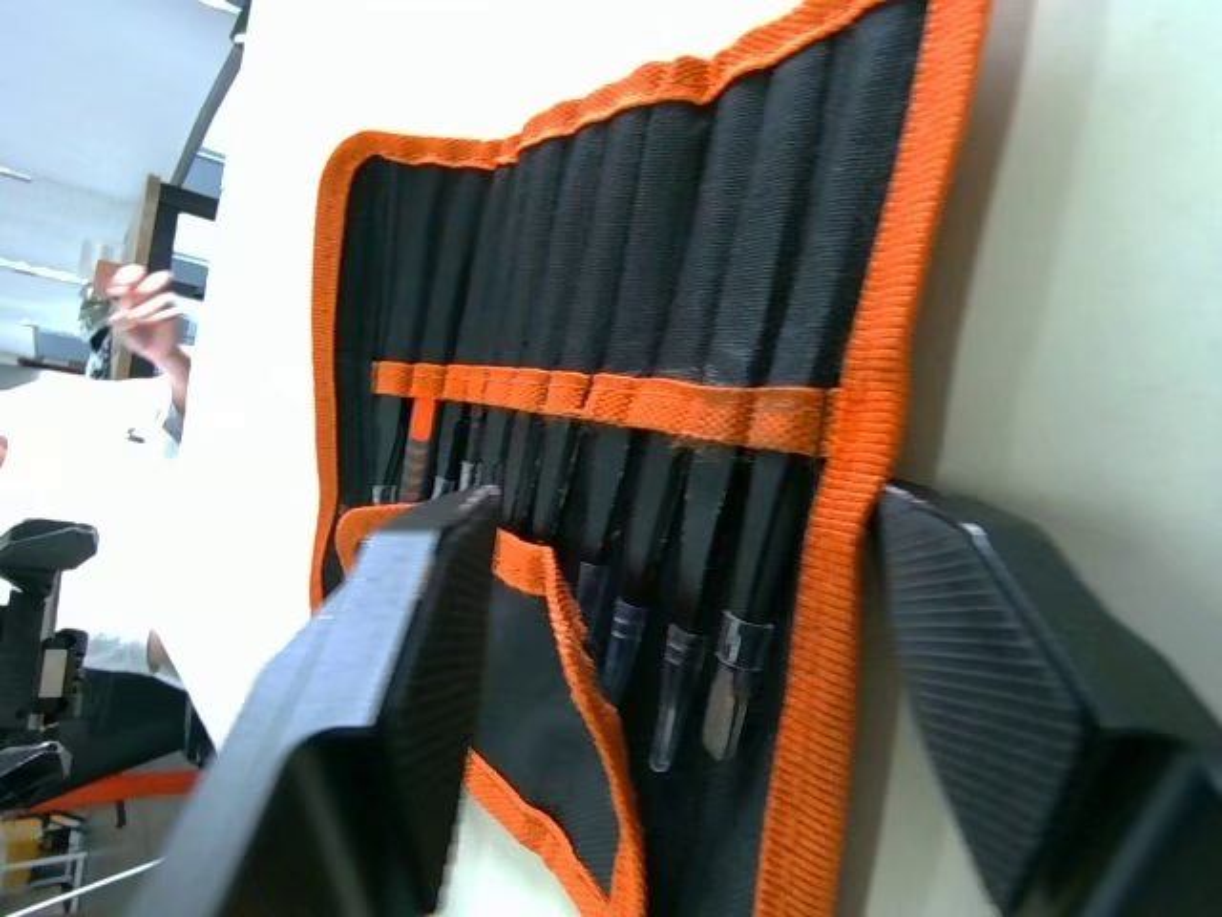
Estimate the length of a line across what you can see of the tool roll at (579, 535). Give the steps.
Real size: about 14.7 cm
Opposite edges: (527, 844), (659, 64)
Size in pixels = sqrt((659 - 527)^2 + (844 - 64)^2) = 791 px
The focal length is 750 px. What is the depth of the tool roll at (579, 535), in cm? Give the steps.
Depth = focal length * real size / size in pixels = 750 * 14.7 / 791 = 13.9 cm
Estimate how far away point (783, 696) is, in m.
0.104
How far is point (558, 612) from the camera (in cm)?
14.1
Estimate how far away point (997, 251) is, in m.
0.090
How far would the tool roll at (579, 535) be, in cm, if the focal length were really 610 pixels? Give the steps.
Depth = focal length * real size / size in pixels = 610 * 14.7 / 791 = 11.3 cm
